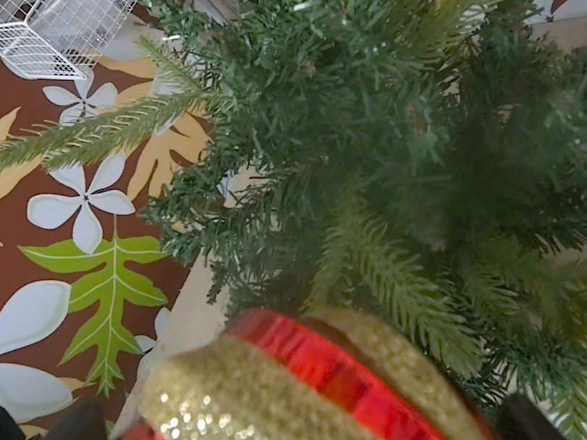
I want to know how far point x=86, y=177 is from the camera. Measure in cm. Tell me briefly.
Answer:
70.1 centimeters, roughly.
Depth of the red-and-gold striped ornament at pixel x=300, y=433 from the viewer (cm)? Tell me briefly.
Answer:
It's about 7.0 centimeters away.
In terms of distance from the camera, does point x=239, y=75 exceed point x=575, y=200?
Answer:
No.
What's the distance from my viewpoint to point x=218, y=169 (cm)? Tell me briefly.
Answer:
20.5 centimeters, roughly.
